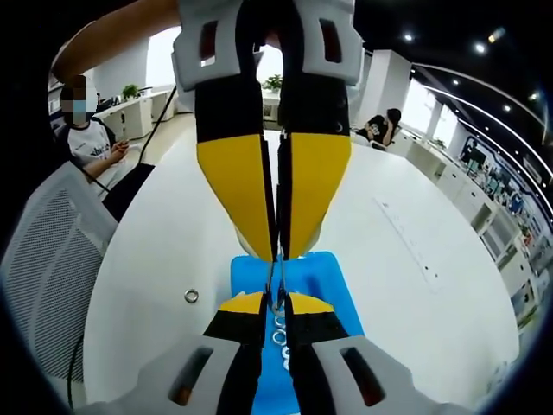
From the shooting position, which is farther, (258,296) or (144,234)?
(144,234)

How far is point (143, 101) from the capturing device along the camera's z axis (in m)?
2.10

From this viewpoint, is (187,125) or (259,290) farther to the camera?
(187,125)

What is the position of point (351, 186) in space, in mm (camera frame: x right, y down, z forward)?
(193, -69, 458)

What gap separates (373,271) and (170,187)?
0.42m

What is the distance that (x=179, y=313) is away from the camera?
6.66 inches

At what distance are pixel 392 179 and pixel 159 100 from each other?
170.52 inches

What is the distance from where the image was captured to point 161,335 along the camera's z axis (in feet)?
0.46

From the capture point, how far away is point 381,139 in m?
1.85

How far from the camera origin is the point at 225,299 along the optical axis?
197 mm

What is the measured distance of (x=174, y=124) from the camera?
305.5 cm

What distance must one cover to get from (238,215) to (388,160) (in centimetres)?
89.3

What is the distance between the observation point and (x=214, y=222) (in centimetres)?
29.0

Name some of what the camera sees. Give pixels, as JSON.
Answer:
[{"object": "tweezers", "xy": [276, 269]}]

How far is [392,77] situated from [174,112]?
5.27 meters

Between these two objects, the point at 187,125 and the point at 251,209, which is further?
the point at 187,125

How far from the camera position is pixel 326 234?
31.0 cm

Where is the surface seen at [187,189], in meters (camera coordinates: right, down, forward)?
(-0.187, -0.046, 0.344)
